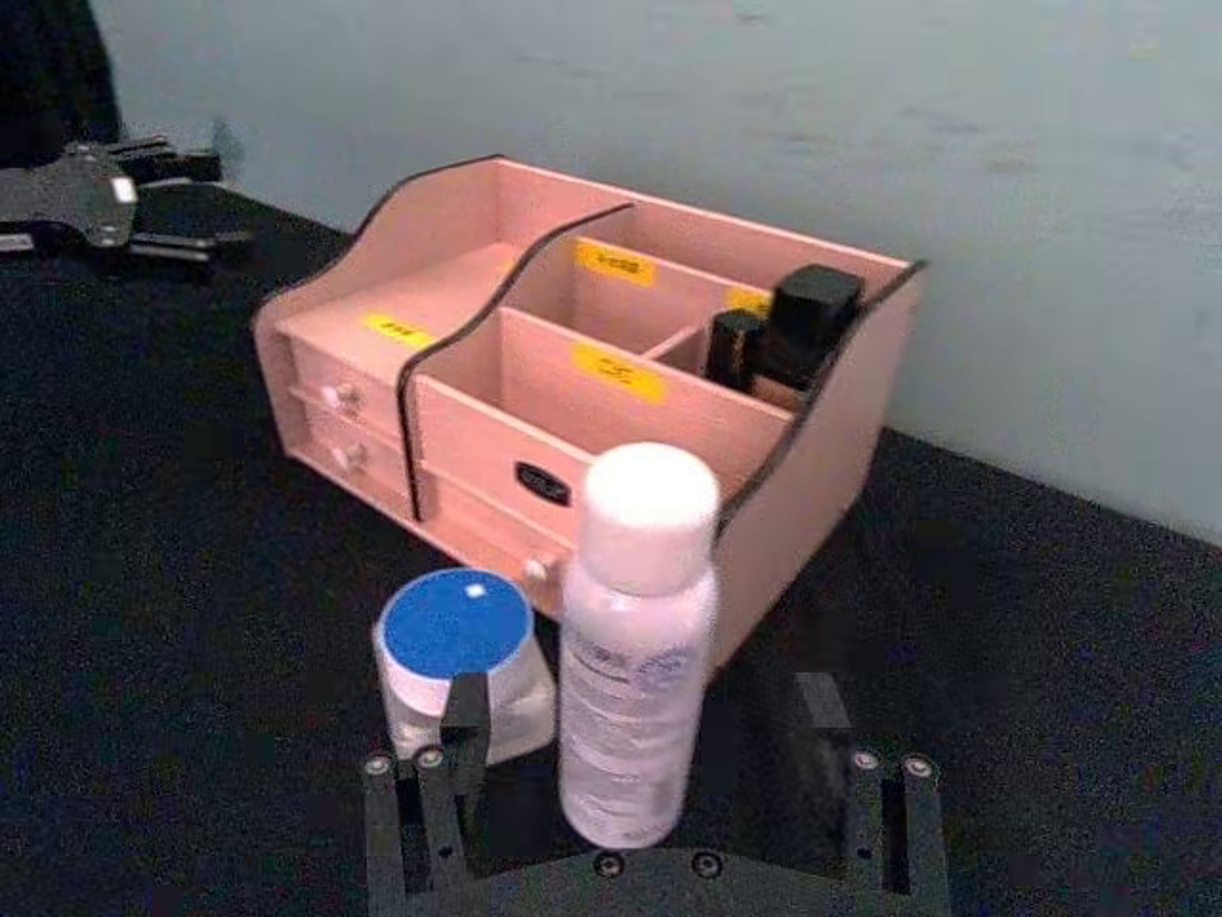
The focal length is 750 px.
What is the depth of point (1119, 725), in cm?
30.9
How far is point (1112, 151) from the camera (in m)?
0.366
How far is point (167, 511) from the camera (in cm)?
39.3
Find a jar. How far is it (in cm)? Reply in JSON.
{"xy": [459, 652], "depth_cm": 25.6}
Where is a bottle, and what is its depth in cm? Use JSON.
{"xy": [638, 652], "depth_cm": 19.8}
